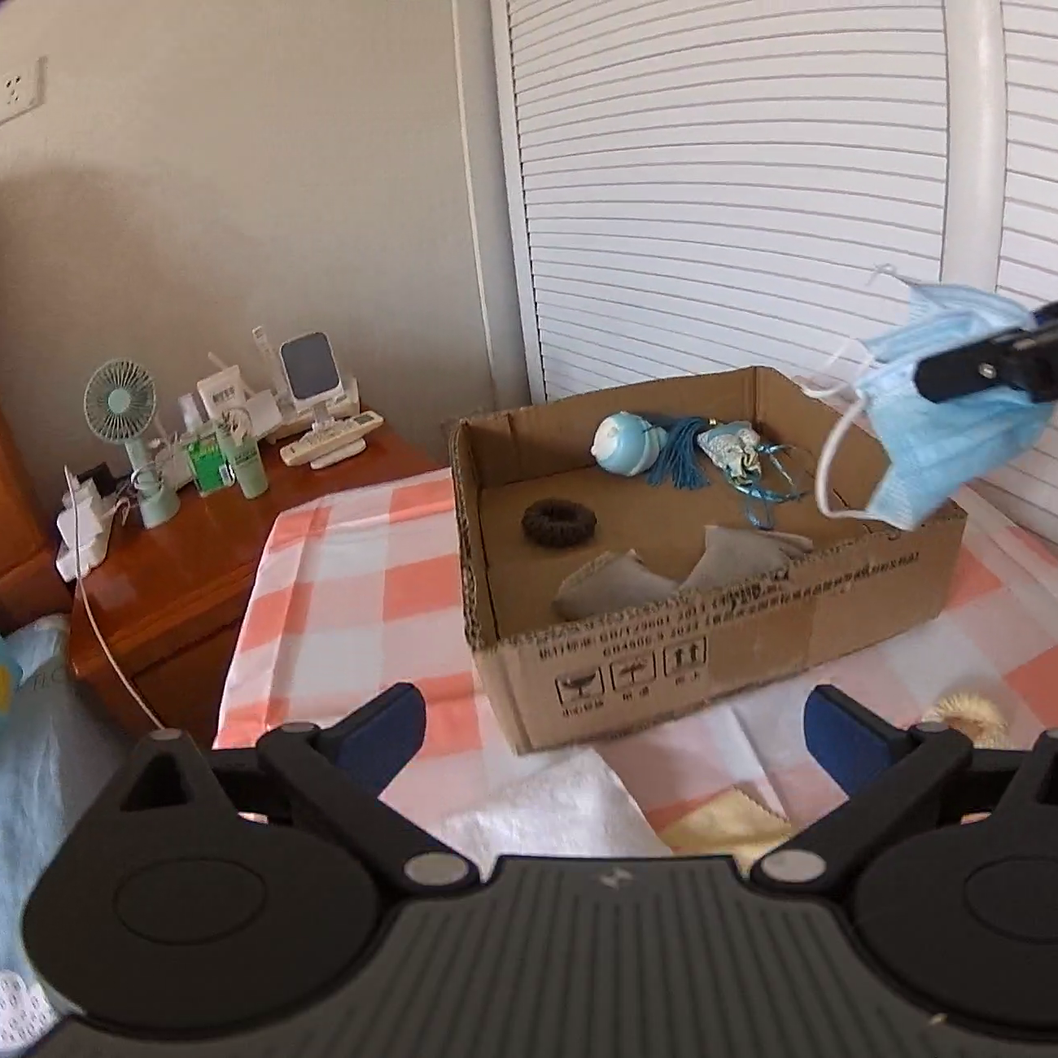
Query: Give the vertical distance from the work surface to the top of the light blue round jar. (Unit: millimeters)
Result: 59 millimetres
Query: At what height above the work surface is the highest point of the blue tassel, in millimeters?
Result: 38 millimetres
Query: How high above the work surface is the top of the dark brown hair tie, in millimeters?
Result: 28 millimetres
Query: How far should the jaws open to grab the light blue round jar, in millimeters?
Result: 47 millimetres
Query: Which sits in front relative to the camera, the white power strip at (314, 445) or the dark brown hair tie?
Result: the dark brown hair tie
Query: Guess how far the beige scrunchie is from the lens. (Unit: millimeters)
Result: 248 millimetres
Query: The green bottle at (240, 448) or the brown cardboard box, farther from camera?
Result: the green bottle
